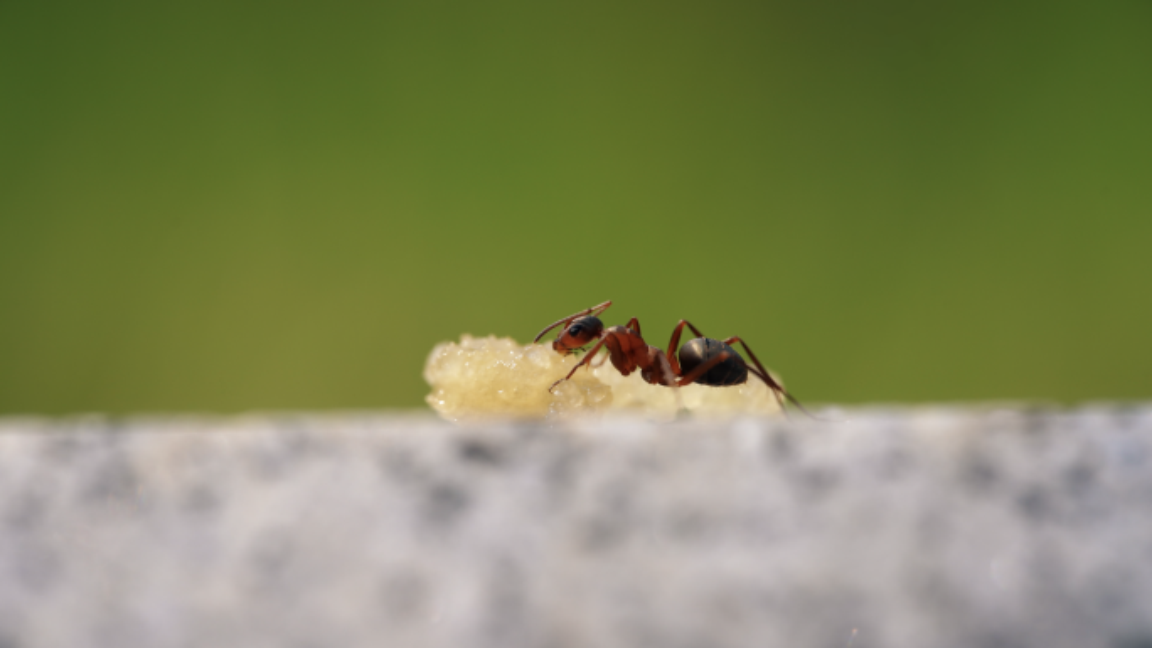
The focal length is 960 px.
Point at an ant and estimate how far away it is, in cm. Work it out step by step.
Position in the image: (661, 362)
Edges: (539, 332), (809, 413)
Size in pixels = √((809 - 539)² + (413 - 332)²) = 282 px
Physical size ≈ 1.1 cm
Distance from the camera = focal length · physical size / size in pixels = 960 · 1.1 / 282 = 3.7 cm
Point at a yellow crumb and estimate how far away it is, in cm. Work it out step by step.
Position in the image: (586, 393)
Edges: (425, 372), (778, 406)
Size in pixels = √((778 - 425)² + (406 - 372)²) = 355 px
Physical size ≈ 1.1 cm
Distance from the camera = focal length · physical size / size in pixels = 960 · 1.1 / 355 = 3.0 cm
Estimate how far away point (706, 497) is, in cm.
1.5
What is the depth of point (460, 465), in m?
0.016
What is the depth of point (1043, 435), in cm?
1.6
